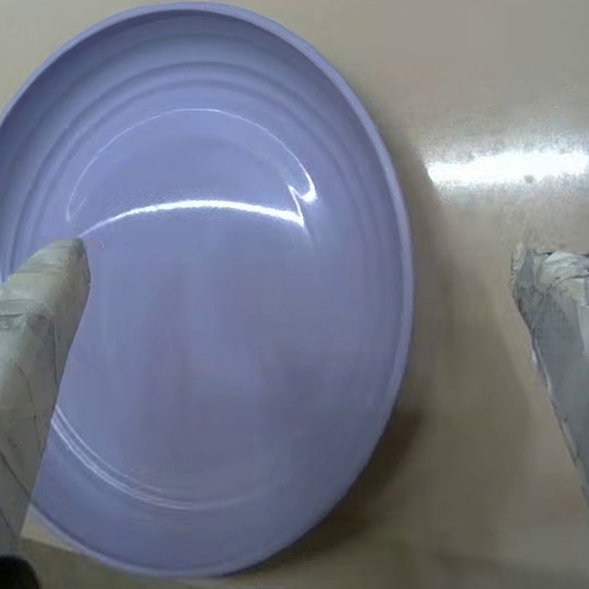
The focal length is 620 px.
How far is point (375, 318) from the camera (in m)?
0.184
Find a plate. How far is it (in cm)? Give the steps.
Location: (187, 280)
Edge pixels: (81, 36), (303, 536)
Size in the image = √((303 − 81)² + (536 − 36)²) = 547 px
Physical size ≈ 18.8 cm
Depth = focal length × physical size ÷ size in the image = 620 × 18.8 ÷ 547 = 21.3 cm
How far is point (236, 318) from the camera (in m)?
0.219
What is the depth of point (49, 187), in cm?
26.2
